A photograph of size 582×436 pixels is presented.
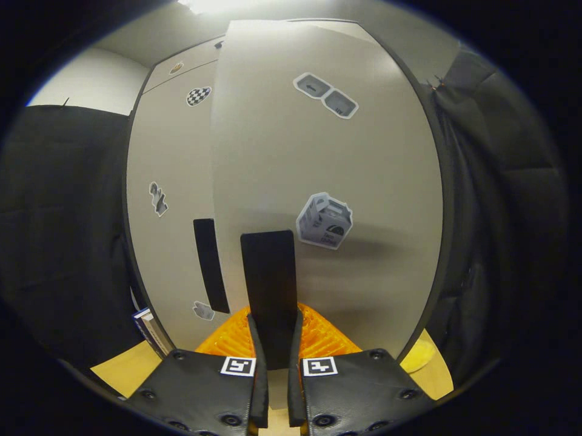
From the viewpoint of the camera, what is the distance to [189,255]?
243mm

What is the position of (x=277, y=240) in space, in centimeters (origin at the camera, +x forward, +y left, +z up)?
(10.7, 0.7, -1.4)

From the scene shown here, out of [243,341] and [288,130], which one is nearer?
[243,341]

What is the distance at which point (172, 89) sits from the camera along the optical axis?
22.4 cm

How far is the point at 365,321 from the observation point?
0.14m

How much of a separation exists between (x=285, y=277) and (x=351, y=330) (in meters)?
0.10

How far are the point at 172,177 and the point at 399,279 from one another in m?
0.30

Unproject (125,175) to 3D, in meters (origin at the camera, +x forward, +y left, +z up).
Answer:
(0.253, 0.298, 0.092)

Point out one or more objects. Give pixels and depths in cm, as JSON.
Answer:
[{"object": "black handle", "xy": [269, 284], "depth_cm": 10.9}]

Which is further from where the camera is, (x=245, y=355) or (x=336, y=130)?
(x=336, y=130)

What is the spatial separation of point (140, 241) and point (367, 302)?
1.137ft

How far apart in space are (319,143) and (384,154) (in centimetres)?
5.0

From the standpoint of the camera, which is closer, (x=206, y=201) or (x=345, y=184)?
(x=345, y=184)

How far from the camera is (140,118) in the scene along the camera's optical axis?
23.8cm

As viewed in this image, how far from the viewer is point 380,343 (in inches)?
5.56

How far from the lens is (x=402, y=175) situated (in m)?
0.13

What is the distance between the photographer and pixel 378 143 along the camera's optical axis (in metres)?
0.13

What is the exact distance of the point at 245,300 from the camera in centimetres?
14.1
